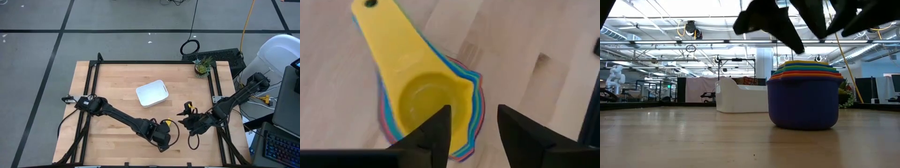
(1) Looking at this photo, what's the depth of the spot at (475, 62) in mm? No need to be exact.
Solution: 208 mm from the camera.
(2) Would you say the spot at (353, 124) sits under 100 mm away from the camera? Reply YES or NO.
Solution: NO
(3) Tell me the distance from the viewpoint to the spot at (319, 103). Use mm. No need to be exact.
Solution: The camera is 182 mm from the spot at (319, 103).
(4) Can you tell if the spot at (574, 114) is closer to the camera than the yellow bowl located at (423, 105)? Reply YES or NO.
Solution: NO
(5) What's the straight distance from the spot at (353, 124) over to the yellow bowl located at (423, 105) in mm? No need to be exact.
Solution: Roughly 97 mm in a straight line.
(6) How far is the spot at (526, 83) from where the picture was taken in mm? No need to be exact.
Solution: About 215 mm.
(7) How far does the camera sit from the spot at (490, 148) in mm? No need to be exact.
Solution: Maybe 201 mm.
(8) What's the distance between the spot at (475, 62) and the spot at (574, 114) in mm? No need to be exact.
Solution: Roughly 151 mm in a straight line.
